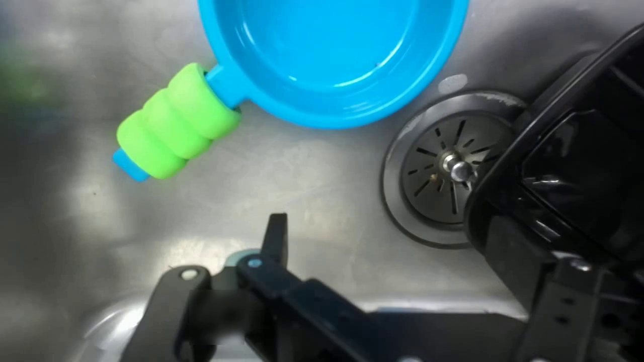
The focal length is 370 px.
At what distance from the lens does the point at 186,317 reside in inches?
3.52

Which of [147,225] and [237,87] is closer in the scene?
[237,87]

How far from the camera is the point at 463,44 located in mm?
204

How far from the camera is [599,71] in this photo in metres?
0.191

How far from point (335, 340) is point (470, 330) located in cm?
3.4

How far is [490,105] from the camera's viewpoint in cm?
22.1

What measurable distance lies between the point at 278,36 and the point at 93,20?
0.314 ft

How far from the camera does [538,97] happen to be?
22.0 centimetres

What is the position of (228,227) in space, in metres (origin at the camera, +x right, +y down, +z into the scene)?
(-0.063, 0.030, 0.252)

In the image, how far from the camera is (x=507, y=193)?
0.763 ft

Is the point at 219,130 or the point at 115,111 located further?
the point at 115,111

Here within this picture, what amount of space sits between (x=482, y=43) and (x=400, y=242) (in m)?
0.138

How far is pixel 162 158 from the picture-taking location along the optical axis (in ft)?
0.573

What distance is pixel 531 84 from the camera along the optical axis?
0.216 m

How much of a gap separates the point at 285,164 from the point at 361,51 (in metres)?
0.083

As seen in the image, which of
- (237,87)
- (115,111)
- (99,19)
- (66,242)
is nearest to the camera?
(237,87)

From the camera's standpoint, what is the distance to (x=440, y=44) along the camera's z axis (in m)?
0.164

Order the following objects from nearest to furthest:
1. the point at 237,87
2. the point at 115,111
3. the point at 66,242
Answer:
the point at 237,87
the point at 115,111
the point at 66,242

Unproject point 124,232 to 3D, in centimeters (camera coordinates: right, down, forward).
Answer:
(-13.3, 3.4, 25.0)

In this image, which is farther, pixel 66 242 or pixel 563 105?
pixel 66 242

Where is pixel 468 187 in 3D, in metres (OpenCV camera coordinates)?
(0.097, 0.003, 0.244)

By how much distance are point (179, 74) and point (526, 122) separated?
17.9cm

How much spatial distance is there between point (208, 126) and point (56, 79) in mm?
104
